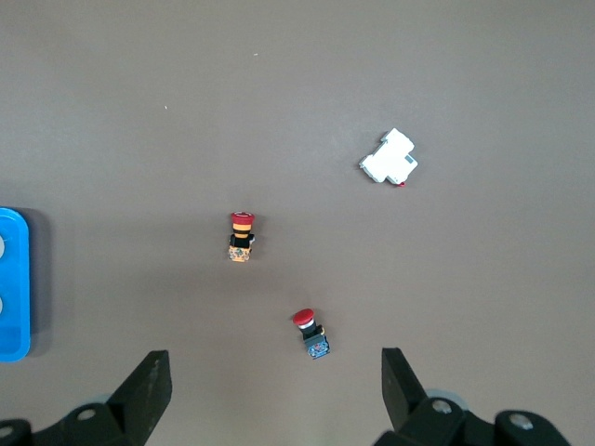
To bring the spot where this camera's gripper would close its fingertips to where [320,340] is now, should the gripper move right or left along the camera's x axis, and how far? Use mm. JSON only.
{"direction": "right", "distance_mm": 46}

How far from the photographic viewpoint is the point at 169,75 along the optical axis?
0.571 m

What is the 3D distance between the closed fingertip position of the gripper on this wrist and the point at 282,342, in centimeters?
49.2

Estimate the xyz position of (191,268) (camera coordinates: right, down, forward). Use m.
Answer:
(-0.185, 0.076, 0.614)

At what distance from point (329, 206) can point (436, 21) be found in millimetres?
335

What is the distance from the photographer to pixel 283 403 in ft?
2.128

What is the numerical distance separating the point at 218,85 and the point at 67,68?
243 millimetres

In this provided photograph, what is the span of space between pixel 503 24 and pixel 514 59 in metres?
0.056

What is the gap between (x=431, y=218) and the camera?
1.977ft

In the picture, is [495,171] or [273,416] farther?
[273,416]

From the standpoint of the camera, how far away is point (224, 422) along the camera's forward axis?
2.144 feet

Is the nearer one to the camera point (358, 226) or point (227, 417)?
point (358, 226)

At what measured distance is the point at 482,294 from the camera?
2.035ft

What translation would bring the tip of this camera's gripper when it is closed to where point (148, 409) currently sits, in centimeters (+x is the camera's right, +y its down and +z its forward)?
(-4.3, 0.6, -3.6)

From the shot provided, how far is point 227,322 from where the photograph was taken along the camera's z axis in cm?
62.7

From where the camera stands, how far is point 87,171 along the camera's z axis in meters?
0.591

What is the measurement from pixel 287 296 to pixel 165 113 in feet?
1.196

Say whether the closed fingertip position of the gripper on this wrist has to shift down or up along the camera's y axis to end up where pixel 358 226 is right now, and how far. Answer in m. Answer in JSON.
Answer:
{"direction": "up", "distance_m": 0.057}

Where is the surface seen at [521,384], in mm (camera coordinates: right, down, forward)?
(400, 289, 643)

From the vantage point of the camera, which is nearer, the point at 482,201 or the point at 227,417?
the point at 482,201

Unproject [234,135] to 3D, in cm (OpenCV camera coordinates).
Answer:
(-10.5, -14.5, 58.4)

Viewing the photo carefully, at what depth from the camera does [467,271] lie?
2.019ft

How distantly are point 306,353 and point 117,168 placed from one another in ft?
1.476

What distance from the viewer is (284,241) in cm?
60.8

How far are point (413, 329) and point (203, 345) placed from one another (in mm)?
371
